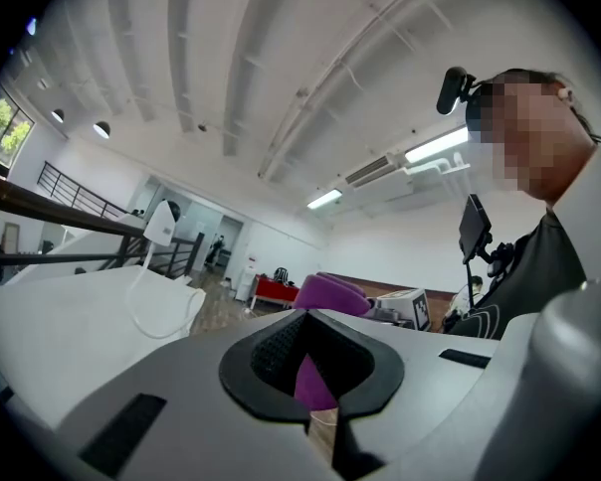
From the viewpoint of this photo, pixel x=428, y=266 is 2.39 m away.
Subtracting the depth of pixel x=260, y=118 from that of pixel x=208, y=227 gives 2.84 m.
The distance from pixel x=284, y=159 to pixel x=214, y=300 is 3.81 m.
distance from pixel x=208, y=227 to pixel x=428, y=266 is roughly 6.95 m
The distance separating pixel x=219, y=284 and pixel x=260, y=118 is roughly 4.77 m.
